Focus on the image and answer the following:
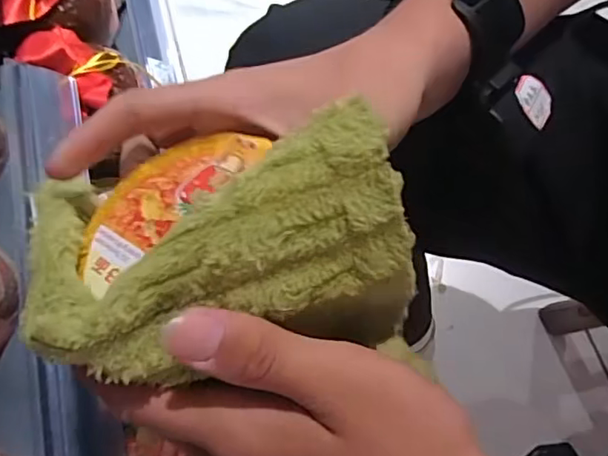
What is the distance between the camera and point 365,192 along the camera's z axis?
0.569ft

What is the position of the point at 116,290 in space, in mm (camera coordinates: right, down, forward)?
(-58, 19, 172)

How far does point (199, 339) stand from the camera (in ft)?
0.557

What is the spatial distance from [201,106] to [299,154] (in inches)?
2.74

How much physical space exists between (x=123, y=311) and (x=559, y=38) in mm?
318

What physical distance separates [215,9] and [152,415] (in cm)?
87.9

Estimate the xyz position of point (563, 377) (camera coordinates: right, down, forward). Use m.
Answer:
(0.328, 0.189, 0.709)

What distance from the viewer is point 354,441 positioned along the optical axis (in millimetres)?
172

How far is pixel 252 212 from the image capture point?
0.172 meters

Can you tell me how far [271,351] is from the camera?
172 mm

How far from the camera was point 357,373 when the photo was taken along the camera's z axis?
17.6 centimetres

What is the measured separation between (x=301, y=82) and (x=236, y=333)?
0.114 metres

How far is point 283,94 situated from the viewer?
0.227 meters

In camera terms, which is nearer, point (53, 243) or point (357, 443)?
point (357, 443)

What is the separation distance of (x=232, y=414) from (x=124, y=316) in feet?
0.155

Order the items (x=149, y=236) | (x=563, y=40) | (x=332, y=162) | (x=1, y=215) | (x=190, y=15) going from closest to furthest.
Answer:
(x=332, y=162) < (x=149, y=236) < (x=563, y=40) < (x=1, y=215) < (x=190, y=15)

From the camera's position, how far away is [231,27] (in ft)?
3.127

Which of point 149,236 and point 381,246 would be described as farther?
point 149,236

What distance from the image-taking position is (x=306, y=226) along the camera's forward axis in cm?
17.4

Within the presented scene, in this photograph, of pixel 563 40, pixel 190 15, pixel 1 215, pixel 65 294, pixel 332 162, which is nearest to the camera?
pixel 332 162

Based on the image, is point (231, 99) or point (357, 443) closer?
point (357, 443)

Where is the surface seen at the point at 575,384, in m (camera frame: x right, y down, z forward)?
(0.342, 0.198, 0.708)

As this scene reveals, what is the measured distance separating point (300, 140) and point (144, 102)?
0.084 m
